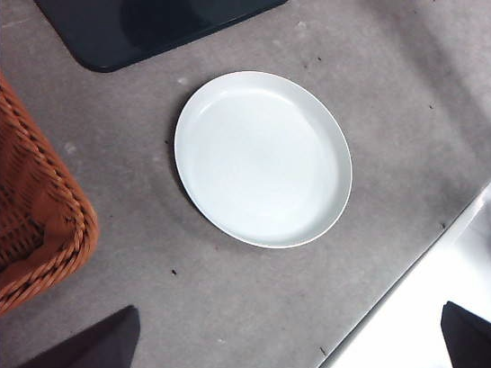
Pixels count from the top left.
| jaw tips to the plate at x=263, y=158 forward along the approach axis | 31 centimeters |
| the plate at x=263, y=158 lateral position vs fingertips | Left by 3 centimeters |
